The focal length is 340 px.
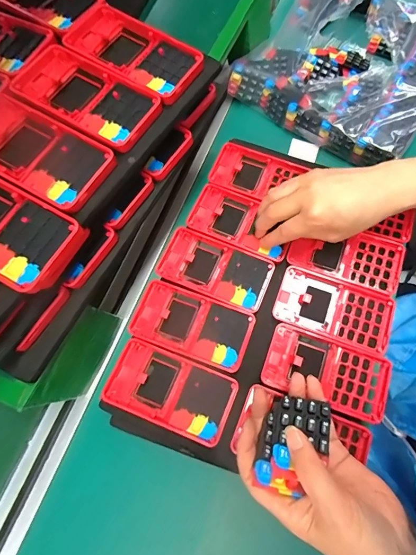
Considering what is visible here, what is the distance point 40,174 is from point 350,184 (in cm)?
27.1

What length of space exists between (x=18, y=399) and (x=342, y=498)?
264mm

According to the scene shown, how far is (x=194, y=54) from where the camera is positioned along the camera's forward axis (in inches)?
11.80

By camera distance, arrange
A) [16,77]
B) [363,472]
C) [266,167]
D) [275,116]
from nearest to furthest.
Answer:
[363,472]
[16,77]
[266,167]
[275,116]

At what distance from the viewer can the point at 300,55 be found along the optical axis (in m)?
0.464

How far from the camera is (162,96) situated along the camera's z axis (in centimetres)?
29.1

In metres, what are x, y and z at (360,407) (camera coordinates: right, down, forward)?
(0.153, 0.126, 0.323)

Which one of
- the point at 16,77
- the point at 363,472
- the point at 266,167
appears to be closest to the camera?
the point at 363,472

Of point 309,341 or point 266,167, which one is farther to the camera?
point 266,167

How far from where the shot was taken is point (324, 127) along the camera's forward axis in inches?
16.05

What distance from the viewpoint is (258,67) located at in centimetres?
46.3

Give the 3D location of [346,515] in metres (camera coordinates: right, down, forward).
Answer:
(0.100, 0.162, 0.238)

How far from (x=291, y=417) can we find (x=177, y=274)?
0.187 meters

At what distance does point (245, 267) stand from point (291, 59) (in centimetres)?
35.1

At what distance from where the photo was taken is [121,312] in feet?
1.428

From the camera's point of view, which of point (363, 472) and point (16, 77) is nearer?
point (363, 472)

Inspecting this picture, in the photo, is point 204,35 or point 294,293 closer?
point 294,293

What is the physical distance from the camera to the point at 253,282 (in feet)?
1.209

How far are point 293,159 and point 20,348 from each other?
0.342 metres

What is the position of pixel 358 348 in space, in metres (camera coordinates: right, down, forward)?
(0.159, 0.072, 0.332)

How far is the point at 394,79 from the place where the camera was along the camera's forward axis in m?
0.402

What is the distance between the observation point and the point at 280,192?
0.332 meters

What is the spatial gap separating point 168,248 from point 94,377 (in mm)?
163
